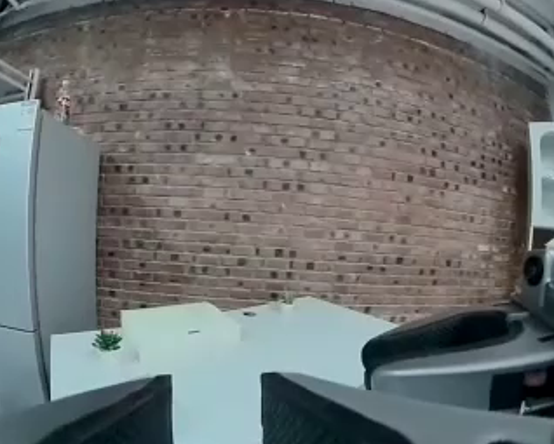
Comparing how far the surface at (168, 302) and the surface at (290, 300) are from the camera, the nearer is the surface at (290, 300).
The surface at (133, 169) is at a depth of 1.28 meters.
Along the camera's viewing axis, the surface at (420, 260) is 1.58 meters out.
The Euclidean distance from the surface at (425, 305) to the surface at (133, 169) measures 1.94 meters.
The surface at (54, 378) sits 0.40 meters from the camera.
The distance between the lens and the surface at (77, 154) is 0.96 meters.
